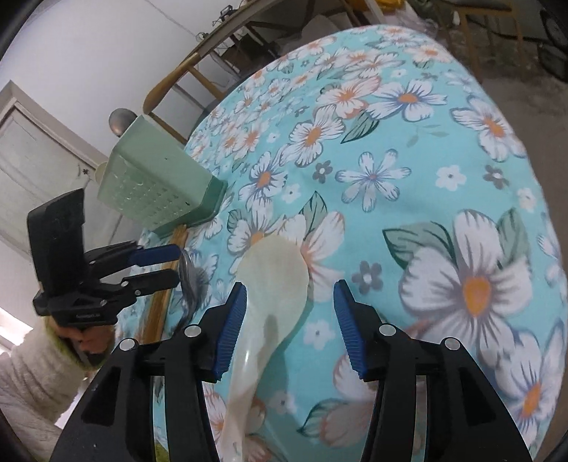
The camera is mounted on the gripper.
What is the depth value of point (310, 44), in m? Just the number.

0.301

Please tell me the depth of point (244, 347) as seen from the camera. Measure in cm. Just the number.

13.6

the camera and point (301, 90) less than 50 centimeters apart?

Yes

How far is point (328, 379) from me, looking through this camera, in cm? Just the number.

9.5

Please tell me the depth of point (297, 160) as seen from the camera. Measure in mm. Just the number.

184

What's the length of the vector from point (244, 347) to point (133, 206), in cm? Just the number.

25.6

